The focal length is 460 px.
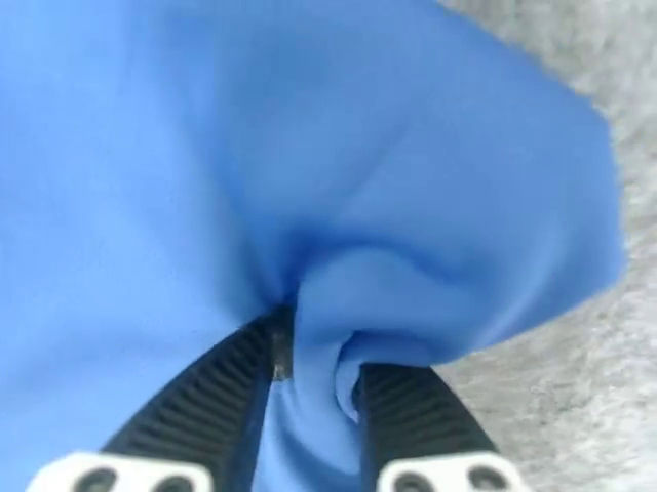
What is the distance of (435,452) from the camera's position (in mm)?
83

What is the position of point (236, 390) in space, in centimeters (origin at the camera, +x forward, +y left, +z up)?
(9.7, 2.1, -3.0)

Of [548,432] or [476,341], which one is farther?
[548,432]

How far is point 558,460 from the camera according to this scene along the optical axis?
14.3cm

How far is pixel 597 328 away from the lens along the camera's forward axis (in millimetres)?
117

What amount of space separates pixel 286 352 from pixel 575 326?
0.073m

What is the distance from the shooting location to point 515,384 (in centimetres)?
12.8

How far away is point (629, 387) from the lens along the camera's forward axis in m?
0.127

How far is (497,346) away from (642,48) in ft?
0.236

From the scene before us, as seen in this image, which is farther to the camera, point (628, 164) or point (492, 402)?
point (492, 402)

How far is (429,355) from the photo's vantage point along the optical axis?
114 mm

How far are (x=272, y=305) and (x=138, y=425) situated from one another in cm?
5.1

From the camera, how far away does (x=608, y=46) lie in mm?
85

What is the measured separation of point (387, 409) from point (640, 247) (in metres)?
0.068

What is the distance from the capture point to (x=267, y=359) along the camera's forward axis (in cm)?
11.2

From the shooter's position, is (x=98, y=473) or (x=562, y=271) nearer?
(x=98, y=473)

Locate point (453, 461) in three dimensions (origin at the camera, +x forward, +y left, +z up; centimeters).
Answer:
(7.7, -1.9, -3.6)

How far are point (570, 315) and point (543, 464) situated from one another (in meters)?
0.060

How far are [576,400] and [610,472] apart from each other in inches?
1.44

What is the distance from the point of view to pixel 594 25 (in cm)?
8.4

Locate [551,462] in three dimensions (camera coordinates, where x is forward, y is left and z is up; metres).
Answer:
(0.144, -0.066, -0.067)

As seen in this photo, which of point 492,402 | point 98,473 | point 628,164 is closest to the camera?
point 98,473

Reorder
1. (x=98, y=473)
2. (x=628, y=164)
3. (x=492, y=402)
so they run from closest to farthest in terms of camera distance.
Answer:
(x=98, y=473) < (x=628, y=164) < (x=492, y=402)
